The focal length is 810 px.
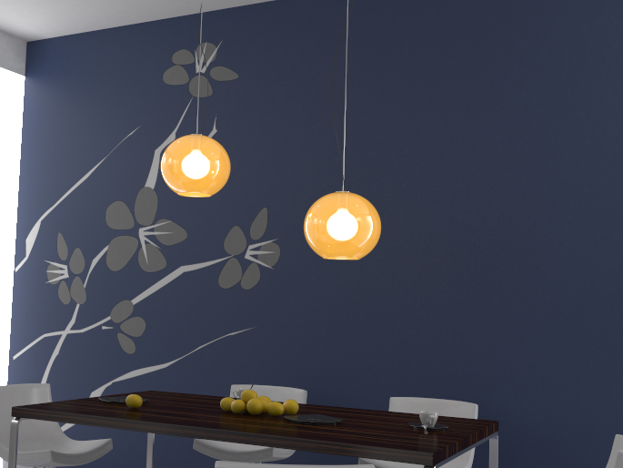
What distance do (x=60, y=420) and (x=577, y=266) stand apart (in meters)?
3.00

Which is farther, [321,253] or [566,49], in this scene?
[566,49]

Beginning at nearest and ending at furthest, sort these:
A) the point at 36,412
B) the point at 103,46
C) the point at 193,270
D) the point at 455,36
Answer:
the point at 36,412, the point at 455,36, the point at 193,270, the point at 103,46

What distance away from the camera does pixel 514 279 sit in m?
4.91

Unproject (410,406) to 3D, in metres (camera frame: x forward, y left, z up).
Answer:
(4.68, -0.57, -1.00)

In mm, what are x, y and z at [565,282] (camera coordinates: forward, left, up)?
(4791, -1480, -286)

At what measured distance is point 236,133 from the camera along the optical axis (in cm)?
583

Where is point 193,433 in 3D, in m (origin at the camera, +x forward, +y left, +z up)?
(3.33, 0.49, -0.83)

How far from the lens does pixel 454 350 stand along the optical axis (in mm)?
5018

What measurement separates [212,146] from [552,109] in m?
2.16

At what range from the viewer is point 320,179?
551cm

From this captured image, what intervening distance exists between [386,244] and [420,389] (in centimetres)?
94

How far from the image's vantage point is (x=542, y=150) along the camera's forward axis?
4.93 metres

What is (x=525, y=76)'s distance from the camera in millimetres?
5016

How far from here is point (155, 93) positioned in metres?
6.17

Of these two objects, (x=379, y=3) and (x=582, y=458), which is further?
(x=379, y=3)

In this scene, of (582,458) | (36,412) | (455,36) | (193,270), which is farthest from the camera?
(193,270)

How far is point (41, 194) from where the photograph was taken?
258 inches

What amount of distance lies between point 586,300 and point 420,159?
133 cm

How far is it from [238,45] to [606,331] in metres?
3.18

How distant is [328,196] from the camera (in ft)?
12.1

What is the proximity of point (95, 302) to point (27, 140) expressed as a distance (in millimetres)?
1560

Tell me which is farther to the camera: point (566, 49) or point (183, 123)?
point (183, 123)
